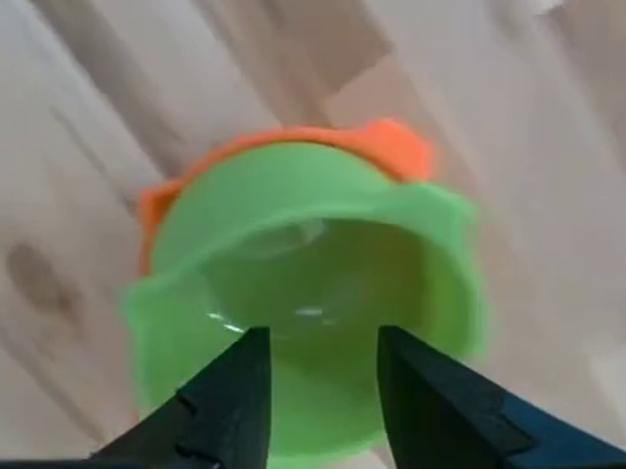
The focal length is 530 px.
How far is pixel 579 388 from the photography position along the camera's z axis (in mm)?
211

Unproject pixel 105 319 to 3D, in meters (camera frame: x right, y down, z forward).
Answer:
(-0.081, 0.033, 0.200)

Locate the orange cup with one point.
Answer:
[383, 139]

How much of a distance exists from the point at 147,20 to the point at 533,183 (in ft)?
0.467

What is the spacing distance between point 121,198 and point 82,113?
0.105 ft

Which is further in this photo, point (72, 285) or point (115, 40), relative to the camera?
point (72, 285)

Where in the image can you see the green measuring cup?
[303,339]

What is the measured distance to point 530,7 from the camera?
6.95 inches

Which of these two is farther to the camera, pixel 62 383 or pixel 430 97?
pixel 62 383

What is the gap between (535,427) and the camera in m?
0.066

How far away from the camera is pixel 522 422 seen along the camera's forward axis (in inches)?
2.63

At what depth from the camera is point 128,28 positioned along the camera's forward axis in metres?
0.175

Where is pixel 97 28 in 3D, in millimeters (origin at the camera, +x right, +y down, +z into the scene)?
(-72, -68, 174)

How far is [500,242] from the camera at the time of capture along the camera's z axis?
195mm

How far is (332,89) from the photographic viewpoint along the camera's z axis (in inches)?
7.13

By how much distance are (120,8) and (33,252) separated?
0.093 meters

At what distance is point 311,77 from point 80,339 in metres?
0.132

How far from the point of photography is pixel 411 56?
0.179 metres

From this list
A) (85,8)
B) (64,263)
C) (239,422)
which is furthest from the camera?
(64,263)
